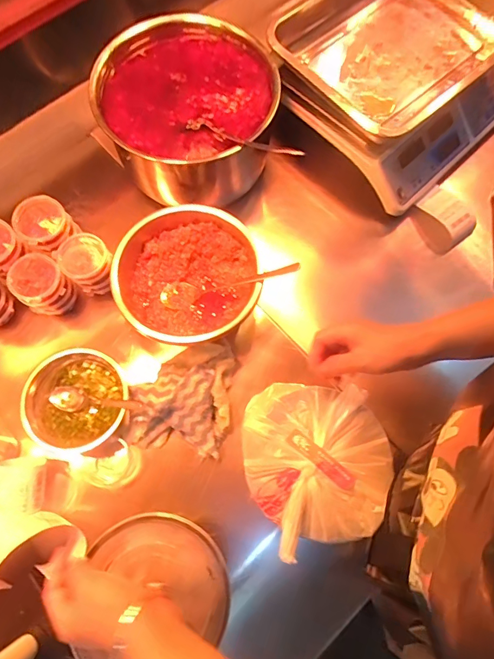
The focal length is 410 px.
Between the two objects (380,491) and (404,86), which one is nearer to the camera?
(380,491)

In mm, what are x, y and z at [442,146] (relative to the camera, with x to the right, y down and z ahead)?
(328, -305, 689)

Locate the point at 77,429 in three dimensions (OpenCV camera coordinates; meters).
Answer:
(-0.229, 0.137, 0.558)

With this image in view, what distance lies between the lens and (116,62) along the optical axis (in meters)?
0.586

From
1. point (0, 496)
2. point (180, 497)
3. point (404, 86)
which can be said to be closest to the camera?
point (0, 496)

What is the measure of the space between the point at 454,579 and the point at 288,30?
3.425 feet

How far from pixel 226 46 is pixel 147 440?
0.570 metres

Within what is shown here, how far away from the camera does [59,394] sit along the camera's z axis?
56.1cm

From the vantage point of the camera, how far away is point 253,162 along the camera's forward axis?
2.307 feet

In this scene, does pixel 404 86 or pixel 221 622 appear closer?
pixel 221 622

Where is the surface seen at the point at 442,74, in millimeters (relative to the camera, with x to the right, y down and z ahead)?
(320, -414, 676)

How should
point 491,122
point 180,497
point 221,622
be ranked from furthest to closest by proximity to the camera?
point 491,122 > point 180,497 > point 221,622

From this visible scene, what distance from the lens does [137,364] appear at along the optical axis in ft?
1.964

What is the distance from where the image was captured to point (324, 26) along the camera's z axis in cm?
85.4

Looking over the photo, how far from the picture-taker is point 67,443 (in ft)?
1.705

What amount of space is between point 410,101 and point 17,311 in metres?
0.678

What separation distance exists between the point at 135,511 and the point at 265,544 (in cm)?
17.6

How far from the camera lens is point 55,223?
57.1 cm

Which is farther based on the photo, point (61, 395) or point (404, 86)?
point (404, 86)

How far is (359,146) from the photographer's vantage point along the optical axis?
620mm

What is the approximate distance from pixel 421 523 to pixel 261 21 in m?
1.253

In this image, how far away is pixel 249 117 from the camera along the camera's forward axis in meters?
0.583

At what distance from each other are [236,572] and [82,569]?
9.28 inches
